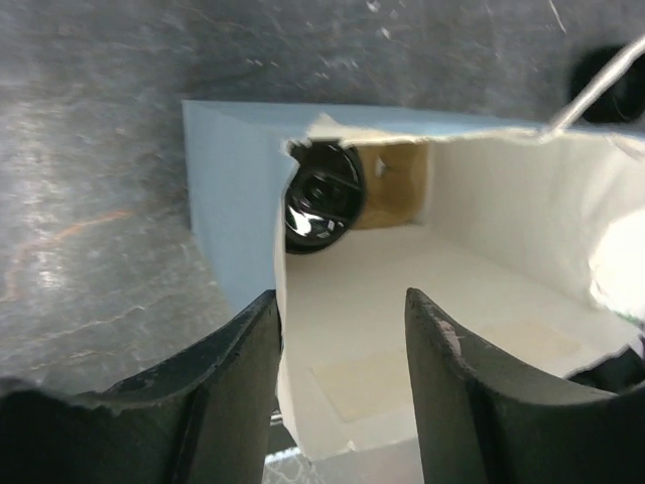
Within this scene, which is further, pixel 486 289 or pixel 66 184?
pixel 66 184

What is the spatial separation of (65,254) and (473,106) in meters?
0.413

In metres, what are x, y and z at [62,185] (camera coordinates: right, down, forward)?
(-0.194, -0.043, 0.335)

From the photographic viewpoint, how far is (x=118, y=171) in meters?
0.347

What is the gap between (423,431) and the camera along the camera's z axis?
0.110m

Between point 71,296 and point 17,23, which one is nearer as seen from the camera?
point 17,23

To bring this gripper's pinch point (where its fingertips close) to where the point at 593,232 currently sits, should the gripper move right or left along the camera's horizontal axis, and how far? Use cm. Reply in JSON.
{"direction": "right", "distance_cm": 15.6}

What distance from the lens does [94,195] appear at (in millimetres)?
345

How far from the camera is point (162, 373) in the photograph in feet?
0.269

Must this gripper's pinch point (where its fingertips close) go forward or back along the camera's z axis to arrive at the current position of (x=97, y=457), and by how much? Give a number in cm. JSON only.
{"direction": "back", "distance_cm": 10.3}

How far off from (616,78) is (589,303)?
0.369 meters

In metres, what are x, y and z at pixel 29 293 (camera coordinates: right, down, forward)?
(-0.227, 0.040, 0.349)

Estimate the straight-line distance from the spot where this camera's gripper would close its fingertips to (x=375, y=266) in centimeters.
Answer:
20.1

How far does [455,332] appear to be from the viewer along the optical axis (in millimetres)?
101

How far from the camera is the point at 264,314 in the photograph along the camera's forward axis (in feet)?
0.388

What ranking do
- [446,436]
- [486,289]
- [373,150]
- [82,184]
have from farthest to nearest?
1. [373,150]
2. [82,184]
3. [486,289]
4. [446,436]

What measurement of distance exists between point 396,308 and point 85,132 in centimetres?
26.0

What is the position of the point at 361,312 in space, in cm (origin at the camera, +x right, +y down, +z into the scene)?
(2.5, 4.4, 27.5)

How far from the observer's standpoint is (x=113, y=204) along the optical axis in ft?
1.159

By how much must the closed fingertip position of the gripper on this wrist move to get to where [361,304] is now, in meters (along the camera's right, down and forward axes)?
(0.019, 0.022, 0.137)

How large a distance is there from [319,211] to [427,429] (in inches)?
10.57

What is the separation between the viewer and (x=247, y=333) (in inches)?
4.03

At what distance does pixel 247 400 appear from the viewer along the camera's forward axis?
9.5 cm

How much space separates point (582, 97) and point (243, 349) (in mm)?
540

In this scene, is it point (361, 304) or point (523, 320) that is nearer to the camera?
point (523, 320)

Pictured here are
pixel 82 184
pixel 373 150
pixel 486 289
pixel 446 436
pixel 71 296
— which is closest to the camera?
pixel 446 436

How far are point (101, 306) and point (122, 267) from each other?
3.7 centimetres
